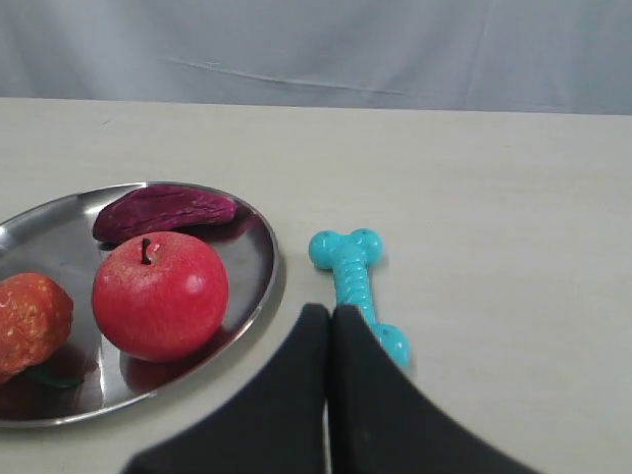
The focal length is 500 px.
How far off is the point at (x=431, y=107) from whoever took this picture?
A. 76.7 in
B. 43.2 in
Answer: B
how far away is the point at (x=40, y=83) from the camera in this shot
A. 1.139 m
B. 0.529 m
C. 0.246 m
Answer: A
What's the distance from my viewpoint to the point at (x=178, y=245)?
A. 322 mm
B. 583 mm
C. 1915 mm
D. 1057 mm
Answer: A
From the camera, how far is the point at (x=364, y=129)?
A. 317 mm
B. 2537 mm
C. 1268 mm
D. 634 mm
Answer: D
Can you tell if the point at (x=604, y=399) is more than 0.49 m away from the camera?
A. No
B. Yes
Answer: A
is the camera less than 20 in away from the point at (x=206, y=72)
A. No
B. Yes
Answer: A
